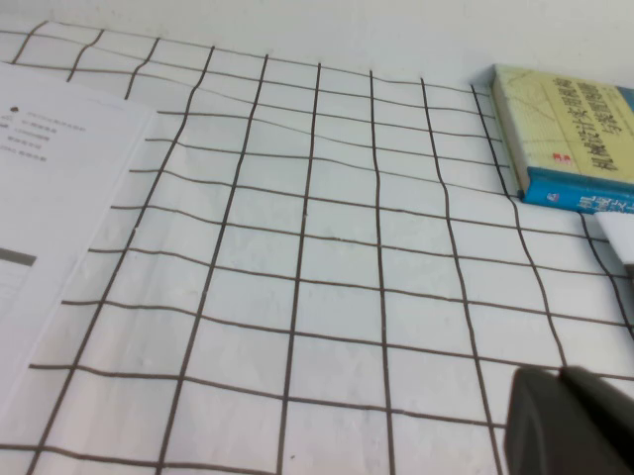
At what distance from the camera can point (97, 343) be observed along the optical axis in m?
0.276

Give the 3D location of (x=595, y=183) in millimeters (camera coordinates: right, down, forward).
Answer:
(192, -46, 414)

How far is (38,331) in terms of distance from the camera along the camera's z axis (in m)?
0.274

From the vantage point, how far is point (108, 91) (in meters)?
0.443

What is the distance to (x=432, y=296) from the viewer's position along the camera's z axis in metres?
0.337

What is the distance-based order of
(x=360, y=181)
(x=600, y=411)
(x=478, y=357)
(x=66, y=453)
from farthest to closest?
(x=360, y=181) → (x=478, y=357) → (x=66, y=453) → (x=600, y=411)

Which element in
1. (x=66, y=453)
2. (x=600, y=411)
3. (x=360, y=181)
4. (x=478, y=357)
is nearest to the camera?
(x=600, y=411)

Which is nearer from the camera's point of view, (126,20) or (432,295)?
(432,295)

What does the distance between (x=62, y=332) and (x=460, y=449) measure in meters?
0.187

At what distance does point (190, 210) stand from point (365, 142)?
155 mm

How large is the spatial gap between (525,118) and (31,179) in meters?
0.355

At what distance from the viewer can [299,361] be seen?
0.288 metres

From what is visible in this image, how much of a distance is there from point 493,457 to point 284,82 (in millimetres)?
348

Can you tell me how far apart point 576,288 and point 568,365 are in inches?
2.55

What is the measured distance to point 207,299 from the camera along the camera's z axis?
1.008ft

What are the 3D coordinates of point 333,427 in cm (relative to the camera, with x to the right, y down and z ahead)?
(0.8, 7.8, 26.4)

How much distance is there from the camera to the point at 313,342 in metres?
0.298

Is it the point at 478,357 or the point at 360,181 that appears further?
the point at 360,181

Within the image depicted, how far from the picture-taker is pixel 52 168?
1.175 feet

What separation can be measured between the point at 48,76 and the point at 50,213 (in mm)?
153

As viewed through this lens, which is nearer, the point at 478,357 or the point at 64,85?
the point at 478,357

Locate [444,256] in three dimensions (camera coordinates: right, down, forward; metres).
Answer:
(0.078, 0.004, 0.364)

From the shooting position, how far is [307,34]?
1.719 ft
